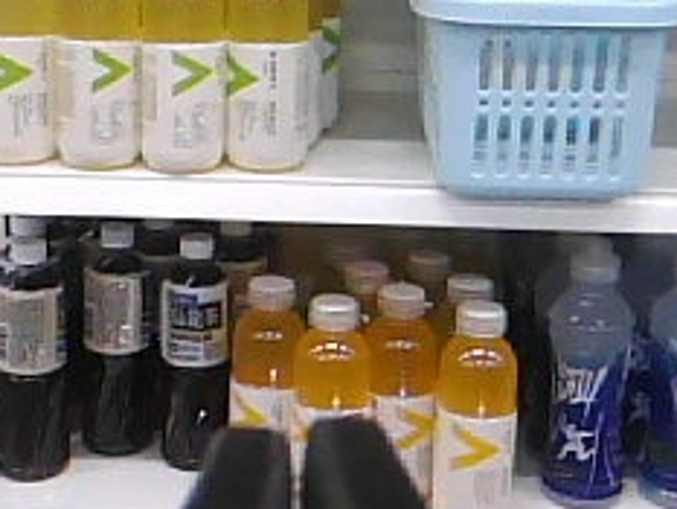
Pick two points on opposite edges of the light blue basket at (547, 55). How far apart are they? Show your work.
Actual size ≈ 17.1 cm
Edge pixels: (422, 55), (663, 55)
Size in the image = 663 - 422 = 241 px
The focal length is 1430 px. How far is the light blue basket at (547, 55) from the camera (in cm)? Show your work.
Distance from the camera = focal length × actual size / size in the image = 1430 × 17.1 / 241 = 101.5 cm
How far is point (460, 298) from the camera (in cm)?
120.0
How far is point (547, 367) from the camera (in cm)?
125.7
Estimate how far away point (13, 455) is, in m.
1.233
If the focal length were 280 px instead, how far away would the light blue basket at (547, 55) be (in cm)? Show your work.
Distance from the camera = focal length × actual size / size in the image = 280 × 17.1 / 241 = 19.9 cm
